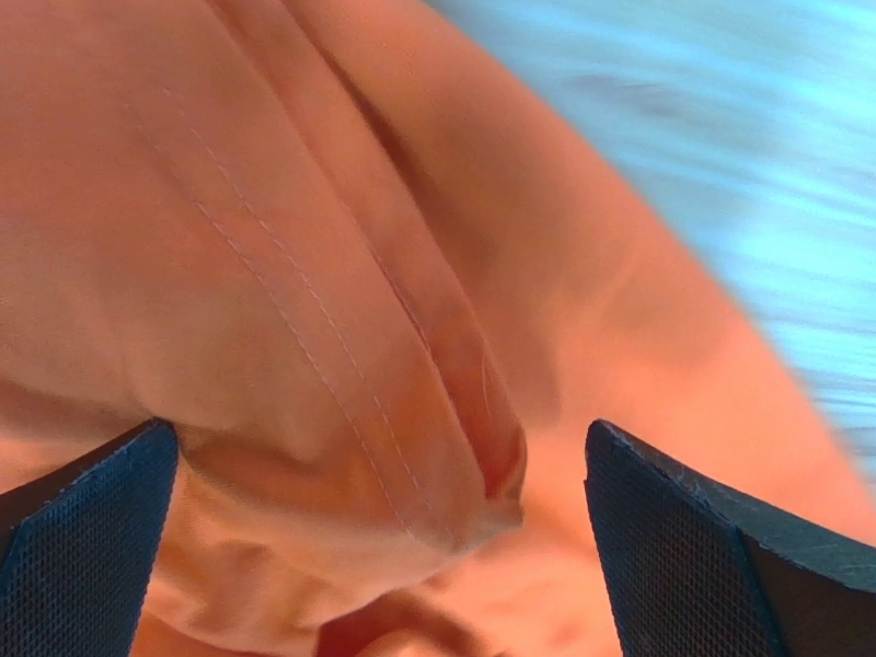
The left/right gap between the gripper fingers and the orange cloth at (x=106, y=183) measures 48 mm left.
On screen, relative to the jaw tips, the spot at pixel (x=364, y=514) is lower.
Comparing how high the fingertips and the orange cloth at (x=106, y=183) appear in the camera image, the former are lower.
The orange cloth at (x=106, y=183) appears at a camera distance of 125 mm.
